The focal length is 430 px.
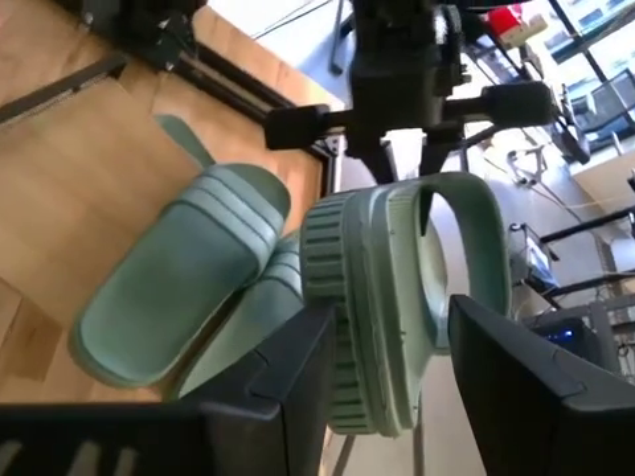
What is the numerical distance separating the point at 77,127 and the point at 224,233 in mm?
158

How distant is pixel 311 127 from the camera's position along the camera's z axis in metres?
0.314

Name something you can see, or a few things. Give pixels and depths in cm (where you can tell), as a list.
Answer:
- sage green slide (382, 304): 11.2 cm
- strap (490, 251)

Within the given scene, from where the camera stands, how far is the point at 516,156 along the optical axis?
4.170m

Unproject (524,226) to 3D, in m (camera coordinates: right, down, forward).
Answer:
(1.751, -0.095, 3.486)

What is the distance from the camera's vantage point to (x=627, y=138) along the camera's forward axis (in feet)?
14.597

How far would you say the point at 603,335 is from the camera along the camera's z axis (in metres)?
2.580

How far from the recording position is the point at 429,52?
10.54 inches

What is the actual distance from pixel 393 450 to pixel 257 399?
211.0cm

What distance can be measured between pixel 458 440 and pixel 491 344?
250.9cm

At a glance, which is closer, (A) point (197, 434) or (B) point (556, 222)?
(A) point (197, 434)

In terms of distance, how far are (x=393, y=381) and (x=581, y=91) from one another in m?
5.015

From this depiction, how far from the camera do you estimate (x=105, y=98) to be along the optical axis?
420mm

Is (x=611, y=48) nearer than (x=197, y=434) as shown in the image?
No

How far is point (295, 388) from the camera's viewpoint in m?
0.064

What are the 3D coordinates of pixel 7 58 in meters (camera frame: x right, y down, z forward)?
(-0.354, -0.206, 0.525)

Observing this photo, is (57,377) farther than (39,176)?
Yes

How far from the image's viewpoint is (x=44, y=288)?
0.332 metres
